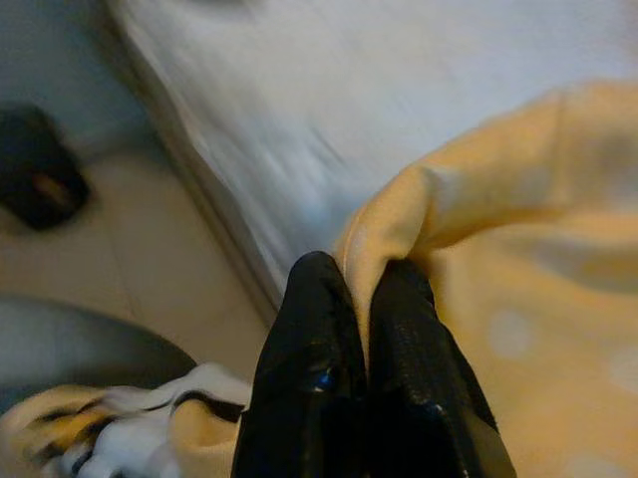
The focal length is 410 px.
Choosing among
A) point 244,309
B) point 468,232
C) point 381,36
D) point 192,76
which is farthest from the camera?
point 244,309

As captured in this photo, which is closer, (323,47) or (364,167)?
(364,167)

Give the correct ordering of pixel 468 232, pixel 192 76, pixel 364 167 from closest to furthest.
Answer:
pixel 468 232
pixel 364 167
pixel 192 76

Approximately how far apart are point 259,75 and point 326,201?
0.180 metres

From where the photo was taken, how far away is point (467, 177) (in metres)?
0.092

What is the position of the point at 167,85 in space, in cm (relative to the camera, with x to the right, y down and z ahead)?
(-20.6, -20.6, 55.9)

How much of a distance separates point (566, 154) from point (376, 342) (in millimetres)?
76

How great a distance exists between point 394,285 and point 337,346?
0.018m

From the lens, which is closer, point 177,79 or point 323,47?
point 323,47

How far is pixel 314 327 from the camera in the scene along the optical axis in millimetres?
66

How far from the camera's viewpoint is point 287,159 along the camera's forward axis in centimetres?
34.4

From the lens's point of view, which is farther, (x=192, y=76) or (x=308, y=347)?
(x=192, y=76)

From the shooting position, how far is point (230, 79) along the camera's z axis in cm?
43.3

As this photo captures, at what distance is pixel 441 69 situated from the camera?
1.122 feet

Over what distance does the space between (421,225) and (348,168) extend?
21.9 cm

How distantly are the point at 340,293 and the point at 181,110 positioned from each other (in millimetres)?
519

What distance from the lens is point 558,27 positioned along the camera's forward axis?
1.176ft

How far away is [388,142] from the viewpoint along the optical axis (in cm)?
30.2

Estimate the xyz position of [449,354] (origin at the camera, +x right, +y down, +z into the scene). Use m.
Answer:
(0.021, 0.019, 0.064)

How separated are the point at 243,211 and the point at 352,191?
15.9 centimetres

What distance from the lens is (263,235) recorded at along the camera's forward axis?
0.385m

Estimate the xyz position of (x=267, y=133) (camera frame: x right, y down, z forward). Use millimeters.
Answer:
(-45, -91, 367)

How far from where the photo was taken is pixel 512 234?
0.350ft
